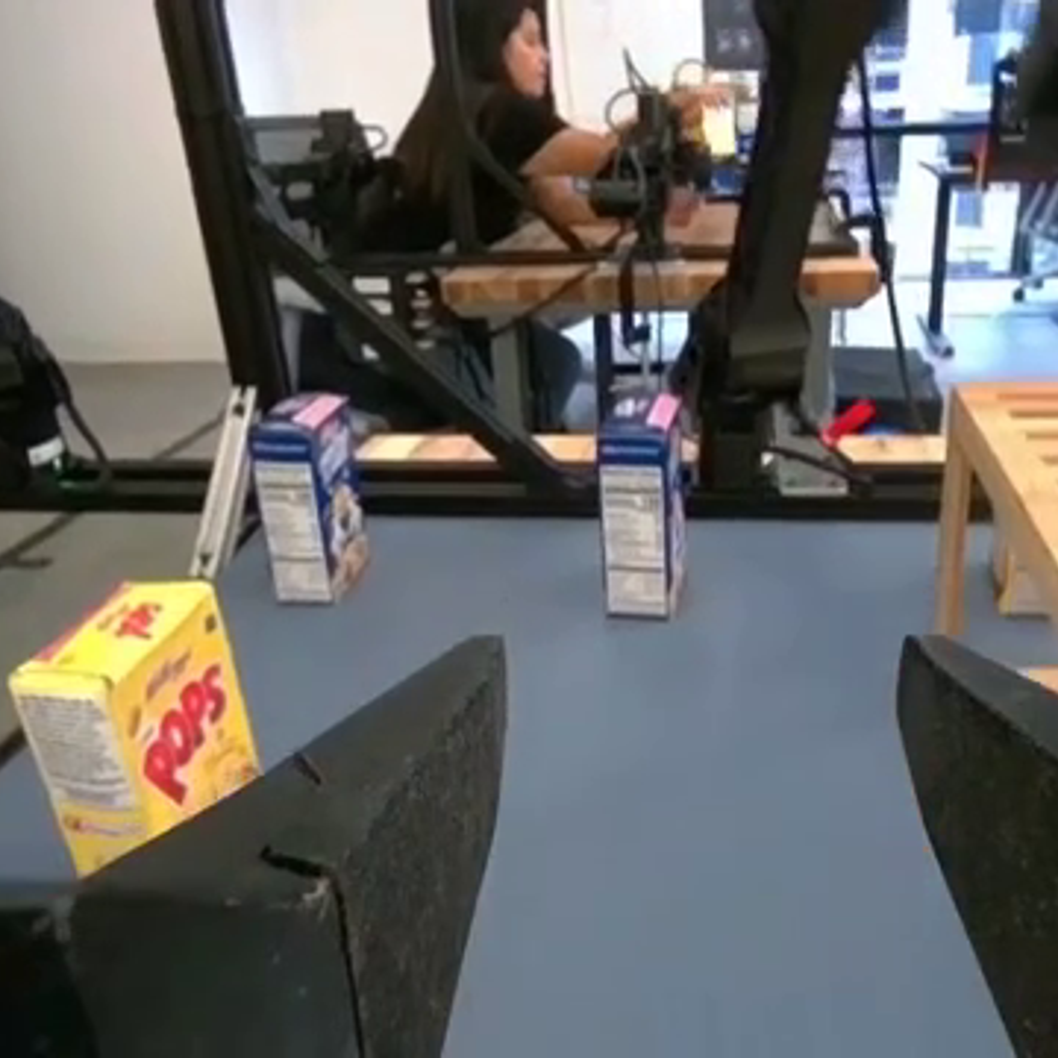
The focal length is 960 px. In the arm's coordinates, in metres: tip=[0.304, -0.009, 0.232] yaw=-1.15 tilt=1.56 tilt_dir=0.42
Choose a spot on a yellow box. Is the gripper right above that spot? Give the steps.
Yellow box: at (127, 692)
Spot straight below the gripper: below the image
Gap right in the image ~ -0.190 m
Gap up in the image ~ 0.195 m
Image right, in the arm's axes = (cos(yaw), sin(yaw)) = (cos(-1.15), sin(-1.15)) = (0.408, -0.913)
Image up, in the arm's axes = (-sin(yaw), cos(yaw)) = (0.913, 0.408)
Move = gap right * image right + gap up * image up = -0.190 * (0.408, -0.913) + 0.195 * (0.913, 0.408) = (0.101, 0.253) m
Goal = tip + move = (0.304, -0.009) + (0.101, 0.253) = (0.405, 0.244) m
Length of the move = sqrt(0.101**2 + 0.253**2) = 0.272 m
Lined up (within 0.02 m)? 0.272 >= 0.02, so no
